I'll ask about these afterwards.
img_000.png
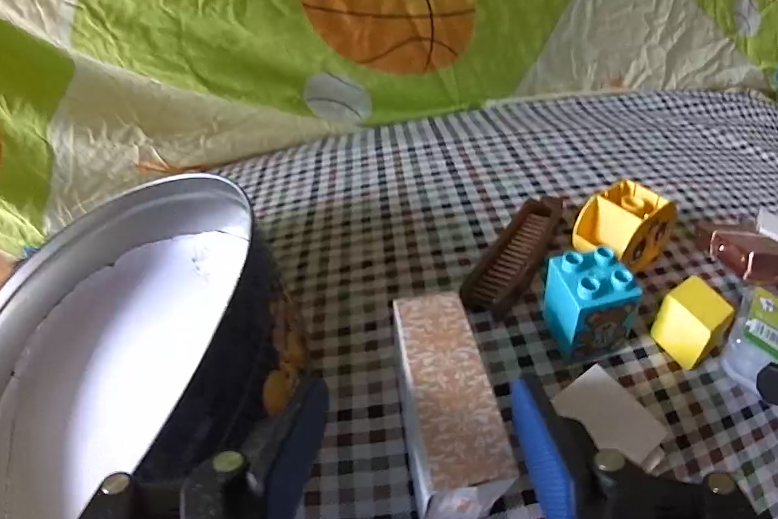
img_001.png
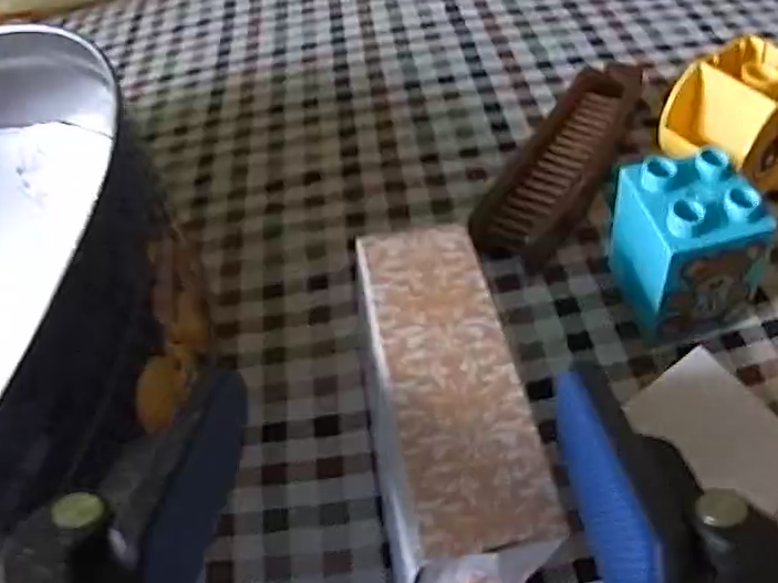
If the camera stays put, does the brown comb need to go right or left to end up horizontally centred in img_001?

Left

